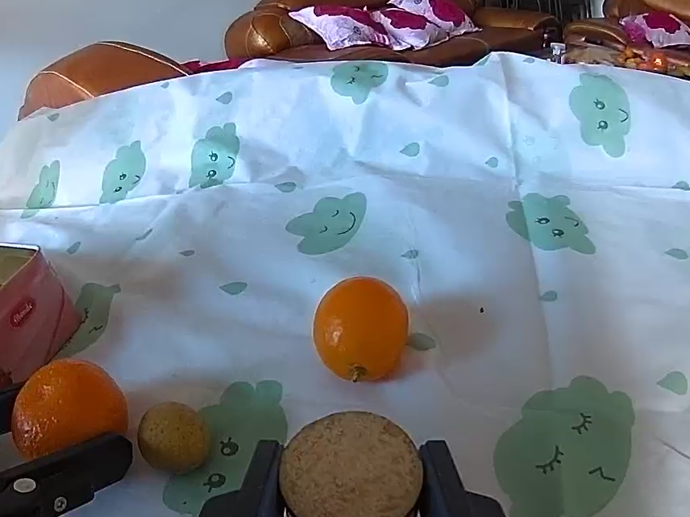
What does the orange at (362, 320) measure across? approx. 35 mm
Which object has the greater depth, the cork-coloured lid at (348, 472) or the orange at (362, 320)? the orange
